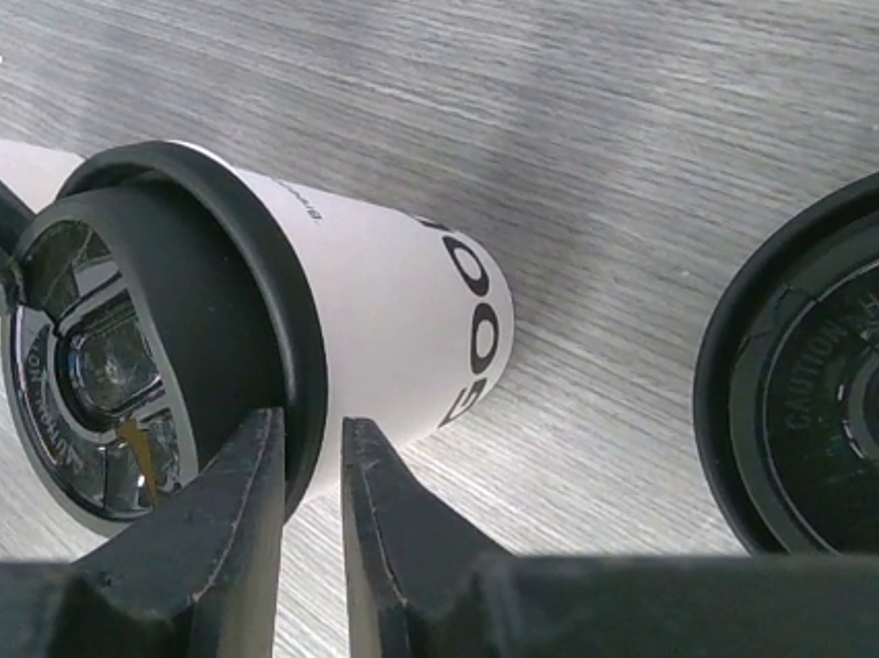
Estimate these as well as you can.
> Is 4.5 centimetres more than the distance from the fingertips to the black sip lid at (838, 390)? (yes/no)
No
